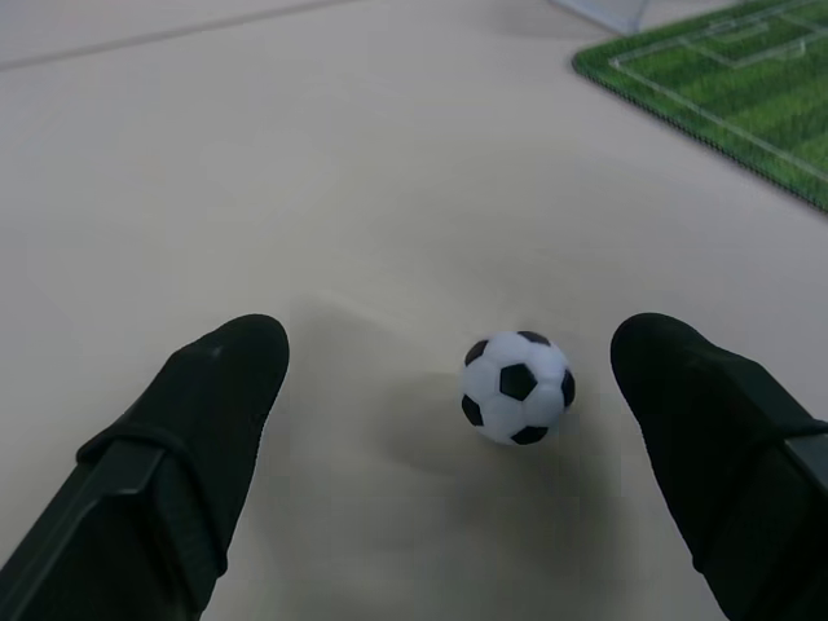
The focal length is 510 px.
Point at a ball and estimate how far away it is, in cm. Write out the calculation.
Pixel: (519, 382)
Opposite edges: (462, 388), (575, 388)
Span in the image = 575 − 462 = 113 px
True span ≈ 2.1 cm
Depth = focal length × true span / span in the image = 510 × 2.1 / 113 = 9.5 cm
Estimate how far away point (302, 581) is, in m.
0.08
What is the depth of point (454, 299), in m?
0.12
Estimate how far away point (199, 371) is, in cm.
7.0
